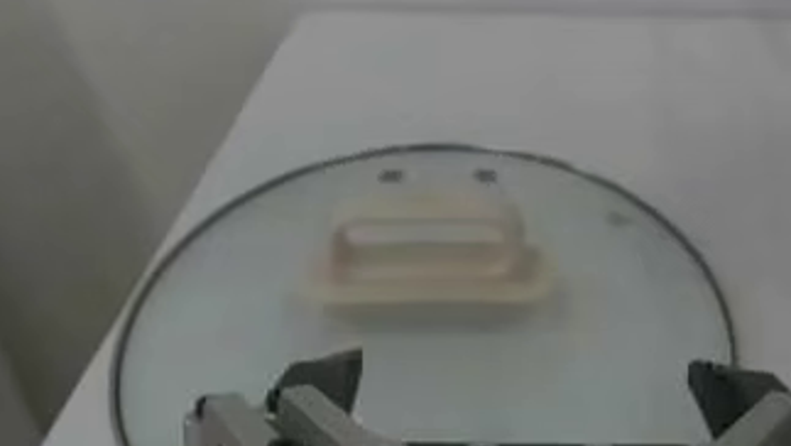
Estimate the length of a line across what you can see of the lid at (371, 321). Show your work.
Physical span ≈ 28.4 cm
Endpoints: (113, 365), (703, 267)
Apparent span = √((703 − 113)² + (365 − 267)²) = 598 px
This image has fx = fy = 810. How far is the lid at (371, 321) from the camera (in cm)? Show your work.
Depth = focal length × physical span / apparent span = 810 × 28.4 / 598 = 38.5 cm
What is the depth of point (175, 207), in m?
0.777
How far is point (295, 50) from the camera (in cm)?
60.3
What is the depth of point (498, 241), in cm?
35.8
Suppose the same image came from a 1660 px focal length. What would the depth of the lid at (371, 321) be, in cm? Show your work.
Depth = focal length × physical span / apparent span = 1660 × 28.4 / 598 = 78.8 cm
